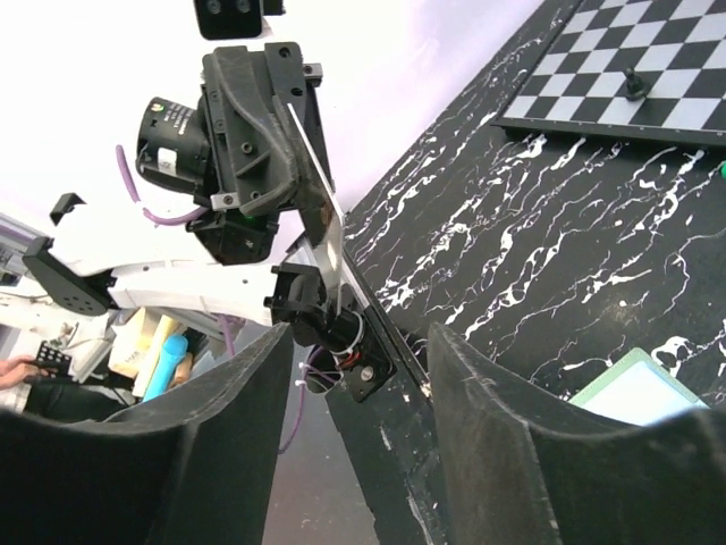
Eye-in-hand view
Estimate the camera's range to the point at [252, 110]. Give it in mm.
241

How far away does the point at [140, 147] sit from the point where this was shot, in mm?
321

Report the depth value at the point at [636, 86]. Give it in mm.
478

